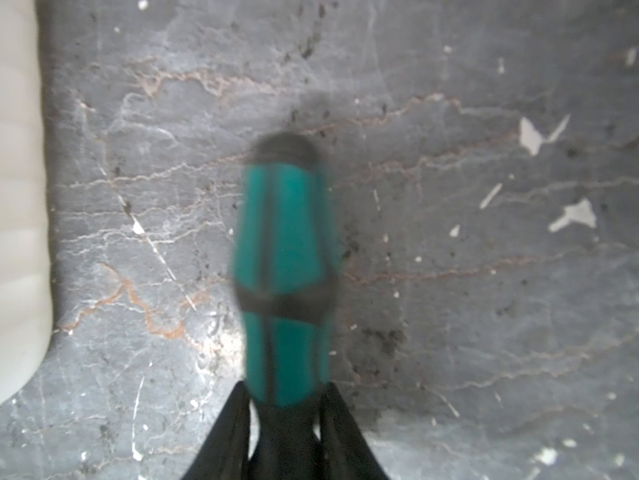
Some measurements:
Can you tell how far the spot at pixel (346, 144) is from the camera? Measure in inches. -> 3.3 in
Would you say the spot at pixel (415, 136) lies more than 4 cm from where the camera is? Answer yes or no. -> yes
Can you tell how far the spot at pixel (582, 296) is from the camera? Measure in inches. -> 3.5 in
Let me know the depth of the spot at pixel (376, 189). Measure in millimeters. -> 87 mm
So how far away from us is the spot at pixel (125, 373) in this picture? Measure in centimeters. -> 10.4 cm
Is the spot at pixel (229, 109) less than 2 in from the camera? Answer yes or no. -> no
